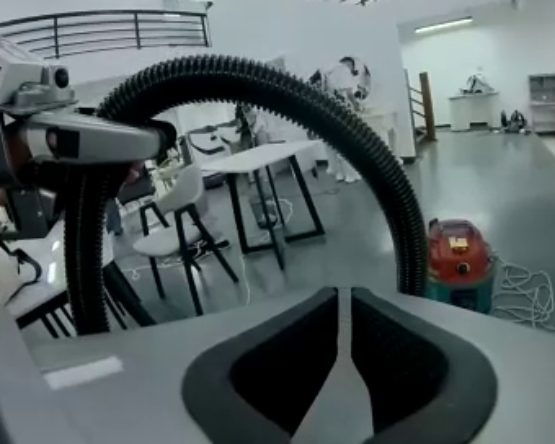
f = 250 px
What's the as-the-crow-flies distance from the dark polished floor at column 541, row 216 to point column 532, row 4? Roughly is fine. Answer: I'd say 503 cm.
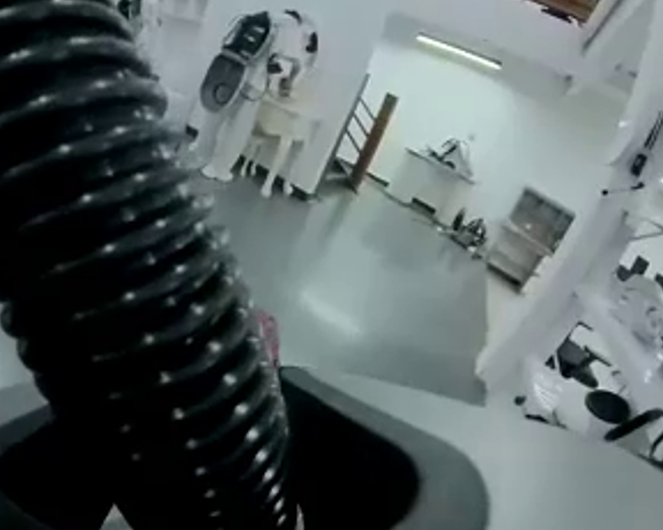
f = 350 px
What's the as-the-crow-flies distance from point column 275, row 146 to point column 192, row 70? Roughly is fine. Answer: I'd say 132 cm.
